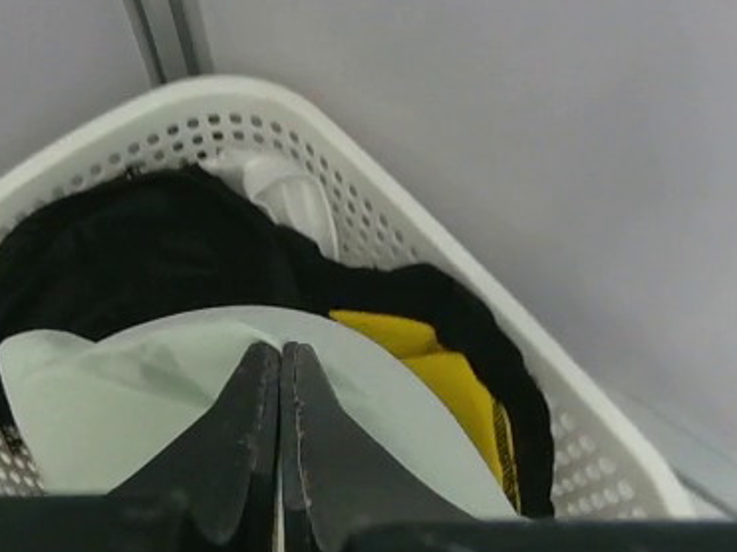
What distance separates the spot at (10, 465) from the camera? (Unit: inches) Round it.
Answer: 14 in
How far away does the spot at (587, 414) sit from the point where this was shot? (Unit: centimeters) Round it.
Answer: 33 cm
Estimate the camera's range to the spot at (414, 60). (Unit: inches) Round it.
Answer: 13 in
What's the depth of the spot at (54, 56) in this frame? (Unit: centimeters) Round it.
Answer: 38 cm
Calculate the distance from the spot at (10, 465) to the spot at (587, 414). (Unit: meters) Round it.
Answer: 0.26 m
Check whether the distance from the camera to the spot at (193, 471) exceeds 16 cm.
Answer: No
